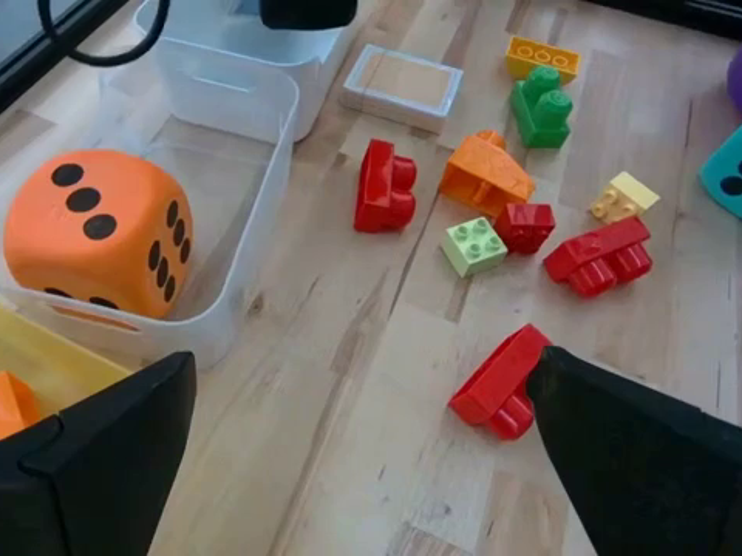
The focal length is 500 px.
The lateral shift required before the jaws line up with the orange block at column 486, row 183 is 11.1 cm right.
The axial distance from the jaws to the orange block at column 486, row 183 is 26.8 cm.
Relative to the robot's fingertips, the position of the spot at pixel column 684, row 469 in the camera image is lower.
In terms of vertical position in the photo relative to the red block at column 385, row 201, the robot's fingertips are further down.
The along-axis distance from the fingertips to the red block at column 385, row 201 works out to 24.7 cm.
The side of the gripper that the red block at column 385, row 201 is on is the right.
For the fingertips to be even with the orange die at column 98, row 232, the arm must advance 15.3 cm.
